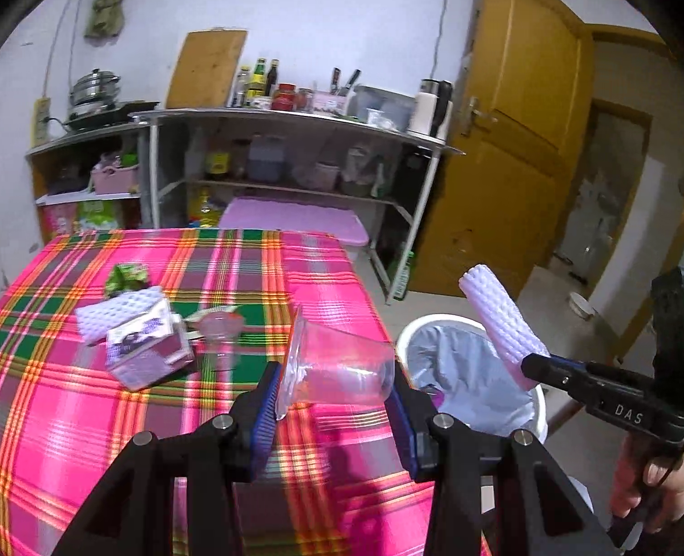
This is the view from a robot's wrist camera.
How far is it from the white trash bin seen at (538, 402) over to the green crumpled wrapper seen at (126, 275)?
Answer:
21.8 inches.
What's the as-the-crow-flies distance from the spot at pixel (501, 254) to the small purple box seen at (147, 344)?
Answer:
60.7 inches.
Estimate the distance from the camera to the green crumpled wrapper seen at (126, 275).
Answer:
9.7 inches.
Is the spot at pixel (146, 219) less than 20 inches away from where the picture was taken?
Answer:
Nope.
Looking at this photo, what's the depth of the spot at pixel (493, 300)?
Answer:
8.0 inches.
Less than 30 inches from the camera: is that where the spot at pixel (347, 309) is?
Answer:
Yep.
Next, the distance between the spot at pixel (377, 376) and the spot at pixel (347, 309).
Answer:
9.2 inches.
